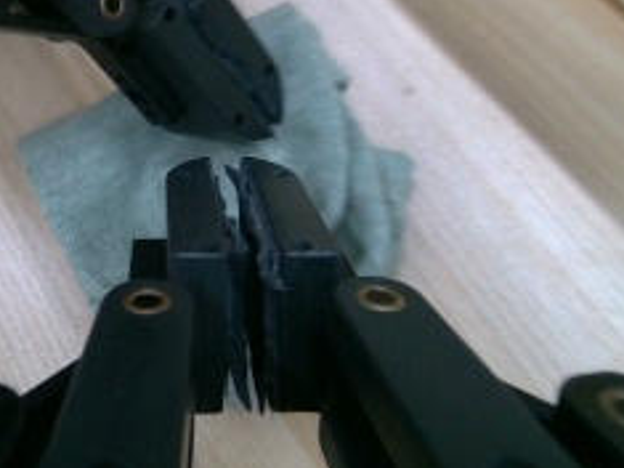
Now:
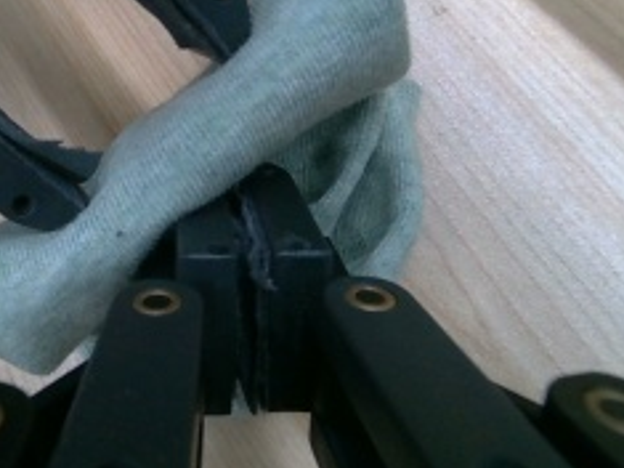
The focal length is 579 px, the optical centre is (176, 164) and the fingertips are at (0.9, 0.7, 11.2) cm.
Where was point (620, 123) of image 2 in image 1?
[547, 189]
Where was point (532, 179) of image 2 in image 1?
[481, 233]
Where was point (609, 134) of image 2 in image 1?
[539, 198]
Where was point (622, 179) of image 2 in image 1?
[548, 234]
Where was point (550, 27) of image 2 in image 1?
[493, 108]
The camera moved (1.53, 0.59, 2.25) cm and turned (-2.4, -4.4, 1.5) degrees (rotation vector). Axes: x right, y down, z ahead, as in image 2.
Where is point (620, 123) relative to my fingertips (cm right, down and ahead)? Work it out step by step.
Same point in image 1: (547, 189)
Lens distortion: small
Corrected for the turn = (547, 189) rotated by (2.4, 4.4, -1.5) degrees = (613, 155)
Shift in y = 155 - 123 = 32 px
Pixels from centre = 155 - 164 = -9 px
Depth = (focal length · move down - pixels from centre · move ahead) / shift = (579 · 0.59 - (-9) · 2.25) / 32 = (341.61 - (-20.25)) / 32 = 361.86 / 32 = 11.3 cm
Right of the camera = (x - centre x) · depth / focal length = (620 - 176) · 11.3 / 579 = 8.7 cm
Down from the camera = (y - centre y) · depth / focal length = (123 - 164) · 11.3 / 579 = -0.8 cm
Offset = (right, down, depth) - fingertips = (8.7, -0.8, 11.3) - (0.9, 0.7, 11.2) = (7.8, -1.5, 0.1) cm
Between the fingers? no
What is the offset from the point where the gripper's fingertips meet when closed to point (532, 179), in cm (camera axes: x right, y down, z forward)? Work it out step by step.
Same point in image 1: (481, 233)
Lens distortion: small
Corrected for the turn = (481, 233) rotated by (2.4, 4.4, -1.5) degrees = (540, 202)
Shift in y = 202 - 179 = 23 px
Pixels from centre = 202 - 164 = 38 px
Depth = (focal length · move down - pixels from centre · move ahead) / shift = (579 · 0.59 - 38 · 2.25) / 23 = (341.61 - 85.5) / 23 = 256.11 / 23 = 11.1 cm
Right of the camera = (x - centre x) · depth / focal length = (532 - 176) · 11.1 / 579 = 6.8 cm
Down from the camera = (y - centre y) · depth / focal length = (179 - 164) · 11.1 / 579 = 0.3 cm
Offset = (right, down, depth) - fingertips = (6.8, 0.3, 11.1) - (0.9, 0.7, 11.2) = (5.9, -0.4, -0.1) cm
Between the fingers? no
